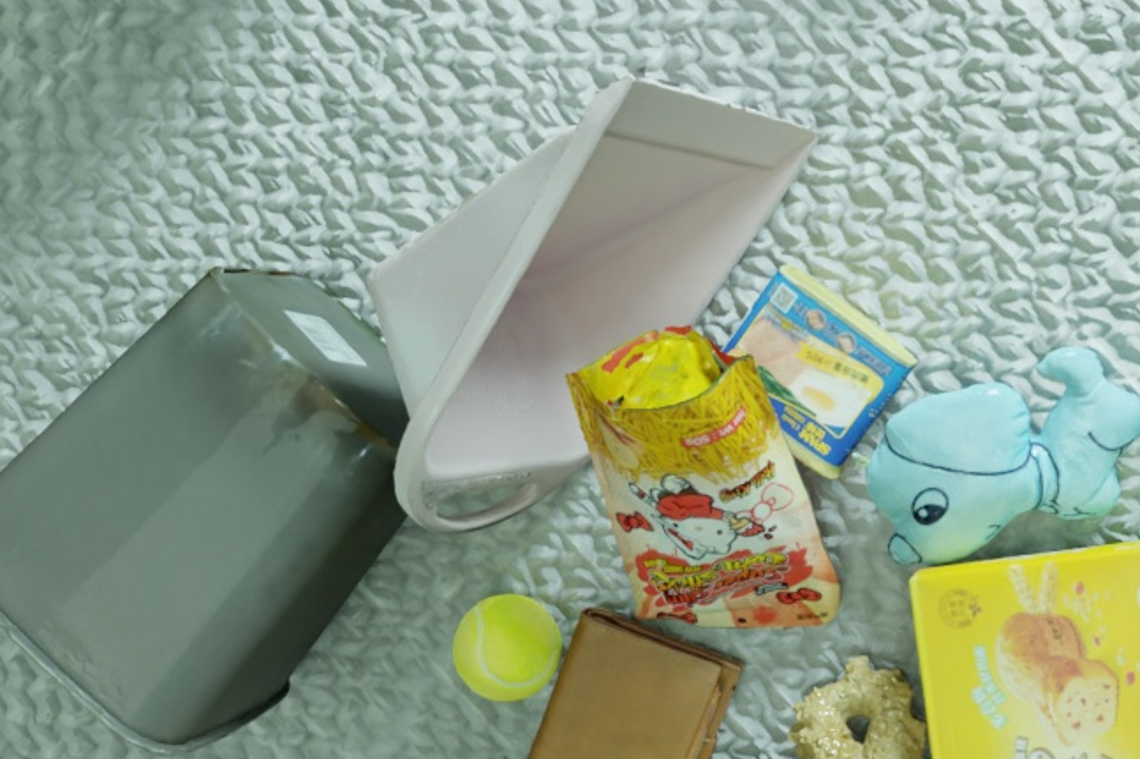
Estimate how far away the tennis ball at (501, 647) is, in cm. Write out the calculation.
Opposite edges: (451, 648), (562, 648)
Real size: about 6.8 cm
Size in the image = 562 - 451 = 111 px
Focal length: about 1620 px
Depth = focal length * real size / size in the image = 1620 * 6.8 / 111 = 99.2 cm
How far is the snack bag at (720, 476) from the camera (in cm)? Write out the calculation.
Opposite edges: (657, 329), (749, 628)
Real size: about 17.9 cm
Size in the image = sqrt((749 - 657)^2 + (628 - 329)^2) = 313 px
Depth = focal length * real size / size in the image = 1620 * 17.9 / 313 = 92.6 cm
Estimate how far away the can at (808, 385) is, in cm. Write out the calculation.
Opposite edges: (737, 325), (874, 422)
Real size: about 9.7 cm
Size in the image = sqrt((874 - 737)^2 + (422 - 325)^2) = 168 px
Depth = focal length * real size / size in the image = 1620 * 9.7 / 168 = 93.5 cm
